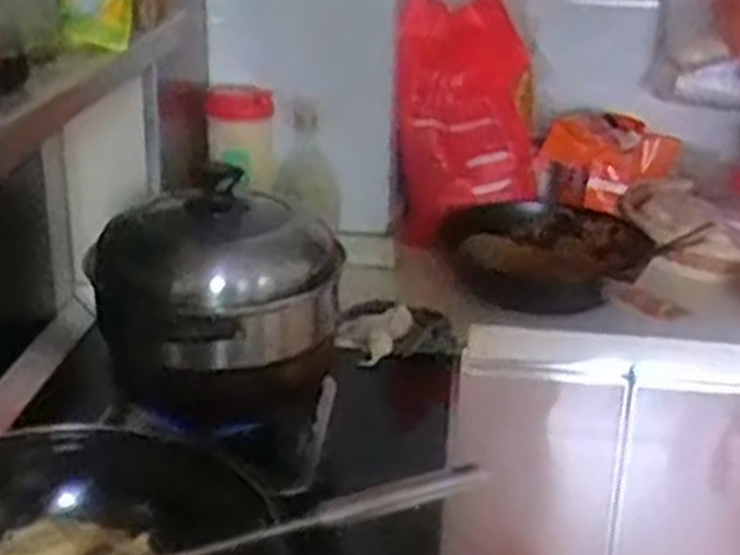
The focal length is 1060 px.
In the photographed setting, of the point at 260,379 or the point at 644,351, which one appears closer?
the point at 260,379

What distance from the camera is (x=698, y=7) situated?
1.93 metres

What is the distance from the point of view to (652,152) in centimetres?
188.8

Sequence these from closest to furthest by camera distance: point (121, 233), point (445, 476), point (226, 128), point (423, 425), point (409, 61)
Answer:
point (445, 476) < point (121, 233) < point (423, 425) < point (226, 128) < point (409, 61)

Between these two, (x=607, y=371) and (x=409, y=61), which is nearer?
(x=607, y=371)

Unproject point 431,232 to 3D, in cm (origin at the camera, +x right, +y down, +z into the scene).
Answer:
(10.7, -8.0, 185.8)

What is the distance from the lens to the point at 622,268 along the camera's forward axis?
1621 millimetres

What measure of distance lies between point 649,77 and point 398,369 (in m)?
1.07

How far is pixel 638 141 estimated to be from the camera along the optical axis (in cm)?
189.3

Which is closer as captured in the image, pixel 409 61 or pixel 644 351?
pixel 644 351

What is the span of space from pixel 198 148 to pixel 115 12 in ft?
1.77

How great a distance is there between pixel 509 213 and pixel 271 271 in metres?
0.68

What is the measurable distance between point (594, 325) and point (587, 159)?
1.745 ft

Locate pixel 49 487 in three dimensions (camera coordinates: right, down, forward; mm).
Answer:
(-257, 168, 860)

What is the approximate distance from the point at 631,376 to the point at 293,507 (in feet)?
2.12

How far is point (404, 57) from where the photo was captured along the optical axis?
5.779 ft

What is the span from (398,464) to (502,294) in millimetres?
288

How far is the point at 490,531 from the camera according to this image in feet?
6.73

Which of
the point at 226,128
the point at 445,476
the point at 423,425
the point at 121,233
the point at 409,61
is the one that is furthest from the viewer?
the point at 409,61

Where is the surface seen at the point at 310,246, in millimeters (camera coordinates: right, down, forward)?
(-65, -34, 1158)

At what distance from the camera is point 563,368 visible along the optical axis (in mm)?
1541

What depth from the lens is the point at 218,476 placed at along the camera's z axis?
0.88 metres

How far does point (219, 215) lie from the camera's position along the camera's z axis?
3.691 ft
